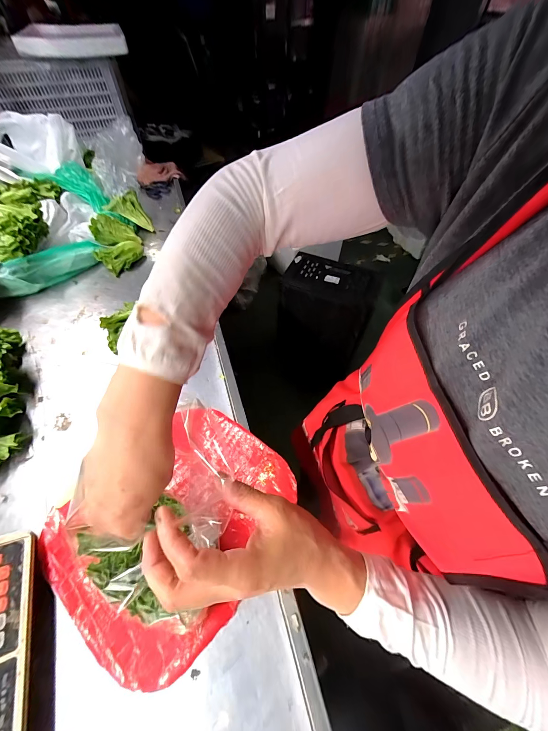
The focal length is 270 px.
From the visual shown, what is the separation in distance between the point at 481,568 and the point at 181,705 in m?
0.40

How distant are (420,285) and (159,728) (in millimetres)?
568

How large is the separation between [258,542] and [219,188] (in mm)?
276

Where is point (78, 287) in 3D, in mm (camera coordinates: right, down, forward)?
(-548, -217, 769)

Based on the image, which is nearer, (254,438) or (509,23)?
(509,23)

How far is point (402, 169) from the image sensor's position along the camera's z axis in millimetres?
184

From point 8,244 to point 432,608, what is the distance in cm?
106.6

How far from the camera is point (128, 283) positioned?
79.0 centimetres

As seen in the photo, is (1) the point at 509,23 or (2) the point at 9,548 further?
(2) the point at 9,548

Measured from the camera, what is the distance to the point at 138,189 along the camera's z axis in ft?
3.42

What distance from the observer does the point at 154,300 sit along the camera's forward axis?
203mm

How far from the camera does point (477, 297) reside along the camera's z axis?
0.591 feet

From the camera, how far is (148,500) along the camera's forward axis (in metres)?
0.22

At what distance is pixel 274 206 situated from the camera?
0.715 feet

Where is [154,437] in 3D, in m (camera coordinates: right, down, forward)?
(-0.090, 0.055, 0.208)

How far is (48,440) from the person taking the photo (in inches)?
20.54

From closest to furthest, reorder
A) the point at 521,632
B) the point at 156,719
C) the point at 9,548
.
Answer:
the point at 521,632 → the point at 156,719 → the point at 9,548

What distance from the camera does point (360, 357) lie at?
122.7cm

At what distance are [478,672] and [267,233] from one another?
0.38m

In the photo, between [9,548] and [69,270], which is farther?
[69,270]

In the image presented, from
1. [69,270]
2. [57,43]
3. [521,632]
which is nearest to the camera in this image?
[521,632]

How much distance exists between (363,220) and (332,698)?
1.01 meters

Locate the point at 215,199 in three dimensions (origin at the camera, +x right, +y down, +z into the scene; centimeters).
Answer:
(-4.7, -13.2, 21.8)
